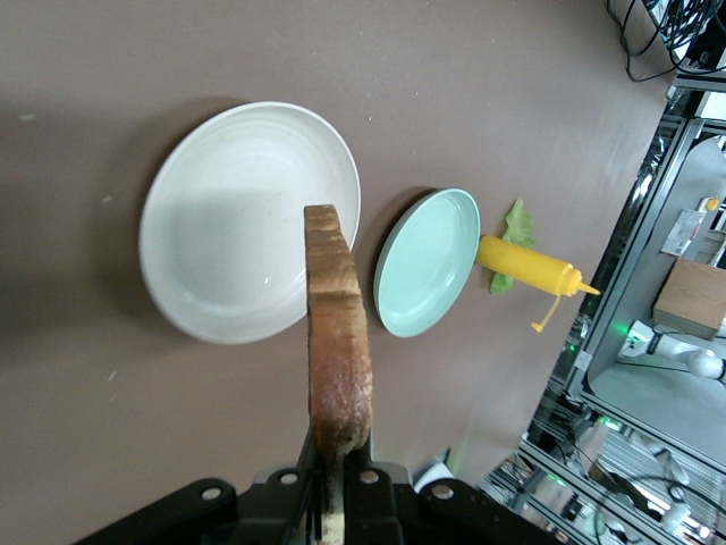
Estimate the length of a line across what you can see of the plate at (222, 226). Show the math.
Physical size ≈ 20.2 cm
Opposite edges: (174, 325), (319, 115)
Size in pixels = sqrt((319 - 174)^2 + (325 - 115)^2) = 255 px
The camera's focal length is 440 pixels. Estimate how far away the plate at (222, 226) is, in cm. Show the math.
Depth = focal length * physical size / size in pixels = 440 * 20.2 / 255 = 34.9 cm
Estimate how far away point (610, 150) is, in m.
1.01
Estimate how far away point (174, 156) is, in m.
0.29
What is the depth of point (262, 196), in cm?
36.7
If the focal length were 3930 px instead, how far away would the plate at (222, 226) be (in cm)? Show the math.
Depth = focal length * physical size / size in pixels = 3930 * 20.2 / 255 = 311.3 cm
